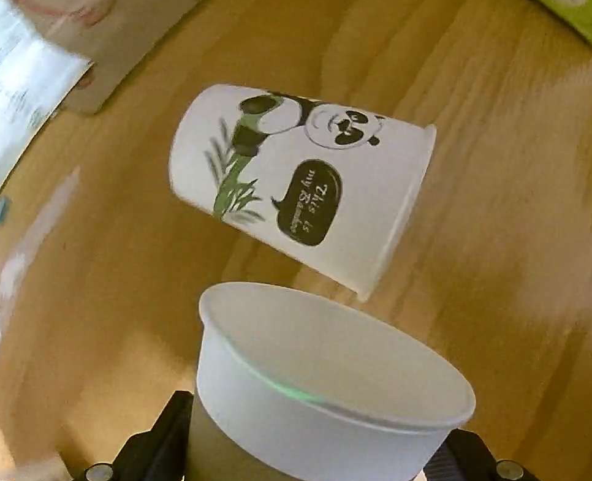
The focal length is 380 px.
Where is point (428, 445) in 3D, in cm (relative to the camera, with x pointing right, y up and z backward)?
(2.7, -4.0, -6.3)

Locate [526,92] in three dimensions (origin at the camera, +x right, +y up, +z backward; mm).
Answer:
(135, 94, -181)

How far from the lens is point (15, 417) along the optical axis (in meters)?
0.140

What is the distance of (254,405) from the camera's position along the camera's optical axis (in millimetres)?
61

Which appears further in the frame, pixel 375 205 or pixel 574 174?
pixel 574 174

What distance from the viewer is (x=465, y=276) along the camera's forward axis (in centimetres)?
16.1

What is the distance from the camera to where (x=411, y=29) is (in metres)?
0.183

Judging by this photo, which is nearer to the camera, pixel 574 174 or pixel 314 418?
pixel 314 418

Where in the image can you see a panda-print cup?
[300, 184]

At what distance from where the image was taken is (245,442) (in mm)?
62

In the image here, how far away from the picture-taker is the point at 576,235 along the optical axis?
16.9 centimetres

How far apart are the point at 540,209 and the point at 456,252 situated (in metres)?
0.061

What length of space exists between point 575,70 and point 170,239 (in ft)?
0.917

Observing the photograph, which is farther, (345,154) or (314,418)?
(345,154)

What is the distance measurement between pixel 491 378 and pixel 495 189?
0.305 feet

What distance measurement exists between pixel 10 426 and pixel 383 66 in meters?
0.272

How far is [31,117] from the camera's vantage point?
0.161 metres

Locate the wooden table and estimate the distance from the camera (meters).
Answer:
(515, 270), 0.163 meters

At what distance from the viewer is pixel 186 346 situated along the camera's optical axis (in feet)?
0.495
